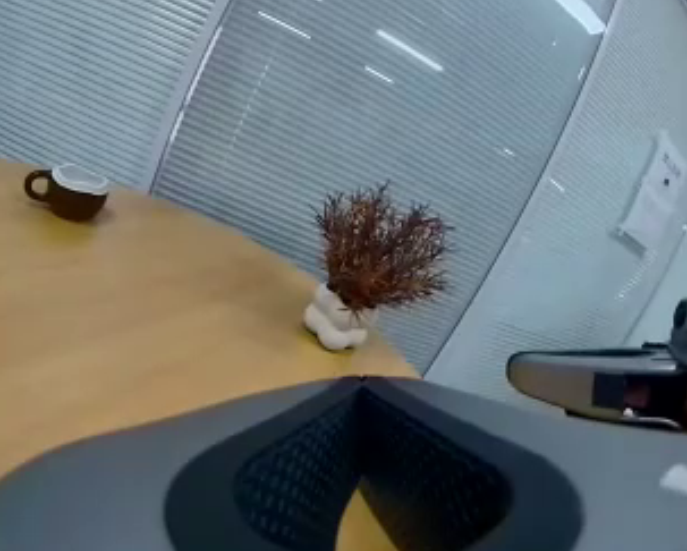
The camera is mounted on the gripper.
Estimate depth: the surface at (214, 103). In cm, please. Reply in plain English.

The range from the camera to the surface at (214, 103) is 74.2 cm.

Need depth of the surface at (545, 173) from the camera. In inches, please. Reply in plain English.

The surface at (545, 173) is at a depth of 38.0 in.

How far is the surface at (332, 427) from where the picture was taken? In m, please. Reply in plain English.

The surface at (332, 427) is at a depth of 0.097 m.

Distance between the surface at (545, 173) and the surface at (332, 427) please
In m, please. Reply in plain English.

A string stretched from the surface at (545, 173) to the surface at (332, 427) would measure 1.146 m.

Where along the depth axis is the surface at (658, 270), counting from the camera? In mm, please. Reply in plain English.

The surface at (658, 270) lies at roughly 1301 mm from the camera.

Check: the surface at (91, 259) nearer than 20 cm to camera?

No.

